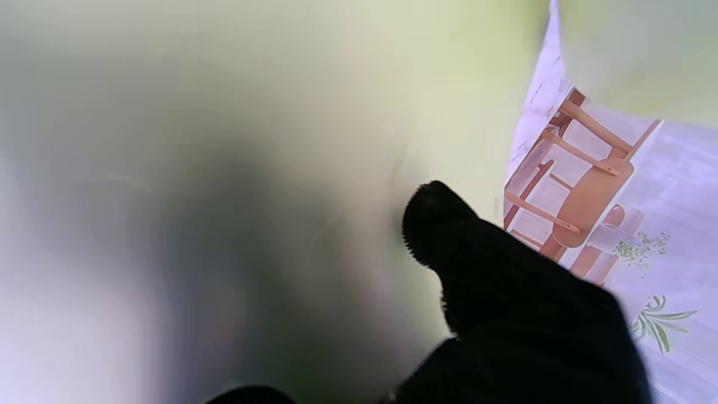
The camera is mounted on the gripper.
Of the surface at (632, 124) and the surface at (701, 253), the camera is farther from the surface at (632, 124).
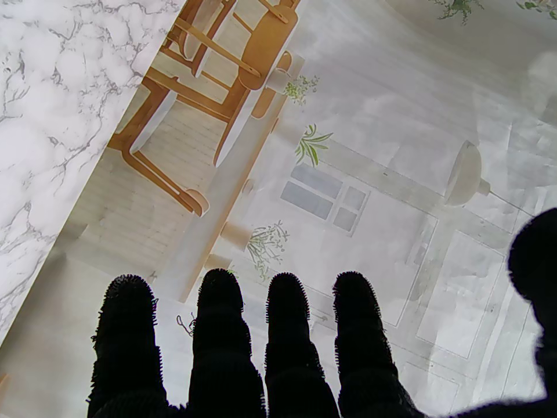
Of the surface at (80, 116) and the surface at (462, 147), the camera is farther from the surface at (462, 147).
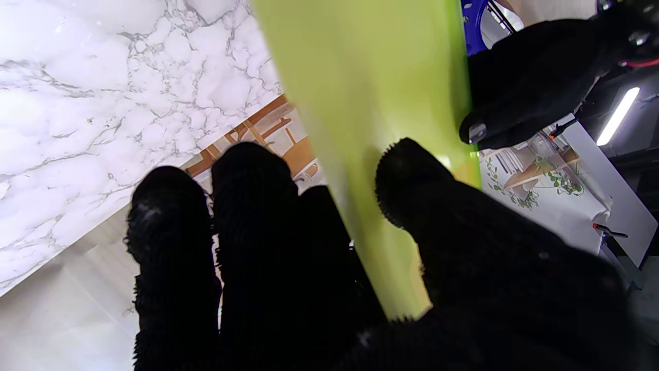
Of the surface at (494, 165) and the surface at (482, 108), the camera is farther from the surface at (494, 165).
